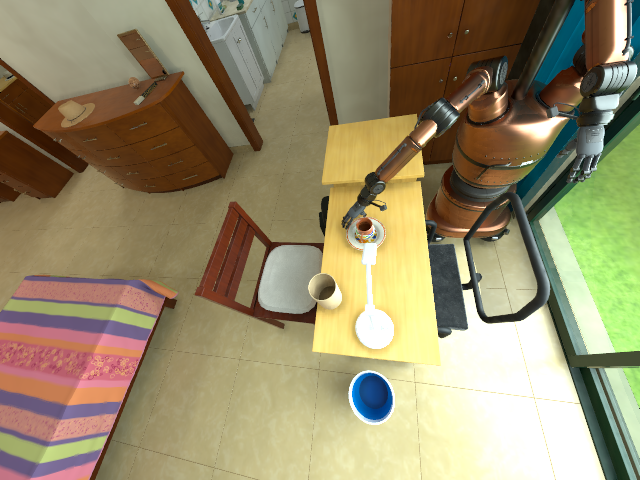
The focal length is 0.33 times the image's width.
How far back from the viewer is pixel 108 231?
279.7 cm

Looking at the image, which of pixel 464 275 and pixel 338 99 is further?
pixel 338 99

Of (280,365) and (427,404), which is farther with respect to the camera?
(280,365)

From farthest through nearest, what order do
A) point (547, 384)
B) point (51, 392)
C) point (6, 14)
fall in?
point (6, 14) > point (51, 392) > point (547, 384)

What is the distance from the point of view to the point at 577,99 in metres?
0.88

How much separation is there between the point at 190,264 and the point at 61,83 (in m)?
2.25

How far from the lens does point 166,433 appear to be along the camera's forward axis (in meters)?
1.62

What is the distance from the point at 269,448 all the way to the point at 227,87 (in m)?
2.90

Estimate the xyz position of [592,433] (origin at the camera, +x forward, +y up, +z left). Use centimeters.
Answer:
(116.0, -95.3, -134.3)

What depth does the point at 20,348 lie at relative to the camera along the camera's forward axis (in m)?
1.61

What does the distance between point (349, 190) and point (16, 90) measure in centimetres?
688.0

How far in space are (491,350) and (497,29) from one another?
1.80m

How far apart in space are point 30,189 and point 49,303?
2758mm

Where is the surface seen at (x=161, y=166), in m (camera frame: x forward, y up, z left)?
(2.458, 0.768, 1.655)

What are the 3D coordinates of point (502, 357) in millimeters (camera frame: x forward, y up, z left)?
(1389, -693, -1077)

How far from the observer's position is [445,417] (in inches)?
52.05

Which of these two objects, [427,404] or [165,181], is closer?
[427,404]

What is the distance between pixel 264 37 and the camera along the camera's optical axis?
334.3cm

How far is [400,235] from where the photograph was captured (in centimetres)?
103.8

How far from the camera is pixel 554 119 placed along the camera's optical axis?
0.91m

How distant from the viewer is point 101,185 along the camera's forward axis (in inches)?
130.55

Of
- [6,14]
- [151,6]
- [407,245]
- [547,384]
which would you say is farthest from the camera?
[6,14]

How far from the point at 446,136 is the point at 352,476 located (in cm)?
233.6
